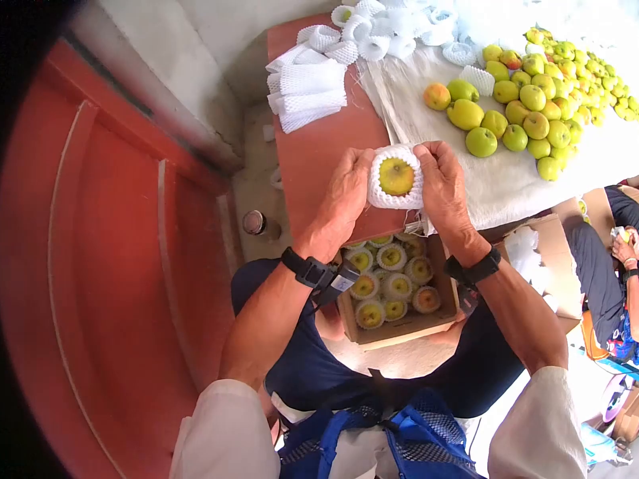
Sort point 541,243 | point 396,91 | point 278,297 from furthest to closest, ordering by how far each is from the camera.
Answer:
point 541,243, point 396,91, point 278,297

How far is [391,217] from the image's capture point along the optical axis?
1.391ft

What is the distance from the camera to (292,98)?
415mm

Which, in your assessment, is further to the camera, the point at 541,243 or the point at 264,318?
the point at 541,243

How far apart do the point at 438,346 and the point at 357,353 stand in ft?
0.940

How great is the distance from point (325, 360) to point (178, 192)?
564 millimetres

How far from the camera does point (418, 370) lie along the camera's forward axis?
2.430 ft

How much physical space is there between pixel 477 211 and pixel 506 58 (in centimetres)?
43.1

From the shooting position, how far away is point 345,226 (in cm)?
30.5

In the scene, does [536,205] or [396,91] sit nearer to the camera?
[536,205]

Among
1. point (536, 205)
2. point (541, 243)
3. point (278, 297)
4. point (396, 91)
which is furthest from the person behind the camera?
point (541, 243)

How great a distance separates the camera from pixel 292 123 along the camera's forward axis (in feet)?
1.526

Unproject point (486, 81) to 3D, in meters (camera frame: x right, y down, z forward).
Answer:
(0.356, -0.374, 0.375)

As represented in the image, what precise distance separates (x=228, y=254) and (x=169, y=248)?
30.1 centimetres

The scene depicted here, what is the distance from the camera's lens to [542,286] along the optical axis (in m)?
0.610

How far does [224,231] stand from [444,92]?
0.763 metres

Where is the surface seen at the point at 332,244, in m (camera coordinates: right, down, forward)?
(0.016, 0.006, 0.305)

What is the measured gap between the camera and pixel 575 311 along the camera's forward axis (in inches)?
17.36

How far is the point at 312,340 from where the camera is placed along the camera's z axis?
42.2 centimetres

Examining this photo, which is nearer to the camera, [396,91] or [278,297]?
[278,297]

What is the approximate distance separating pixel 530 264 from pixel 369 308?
587 millimetres

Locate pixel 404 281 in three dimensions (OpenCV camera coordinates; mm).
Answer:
(239, 120, 661)

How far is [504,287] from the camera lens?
24.4 cm
